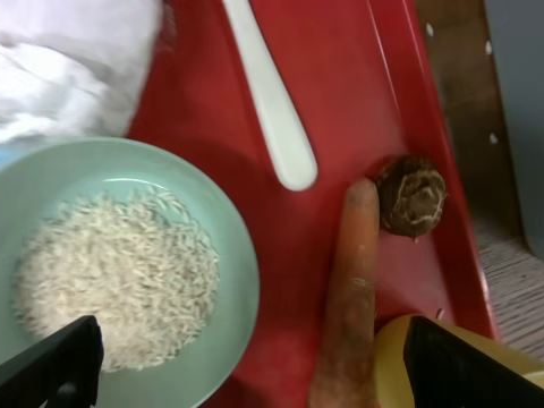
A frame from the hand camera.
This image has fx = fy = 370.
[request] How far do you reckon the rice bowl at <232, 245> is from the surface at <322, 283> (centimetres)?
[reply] 5.9cm.
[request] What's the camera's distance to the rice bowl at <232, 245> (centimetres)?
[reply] 18.4cm.
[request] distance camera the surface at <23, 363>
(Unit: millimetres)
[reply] 66mm.
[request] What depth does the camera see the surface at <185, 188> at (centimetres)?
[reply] 17.7cm.
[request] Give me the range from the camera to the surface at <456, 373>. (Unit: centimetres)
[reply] 7.4cm.
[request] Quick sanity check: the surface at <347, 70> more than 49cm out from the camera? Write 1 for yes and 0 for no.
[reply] 0
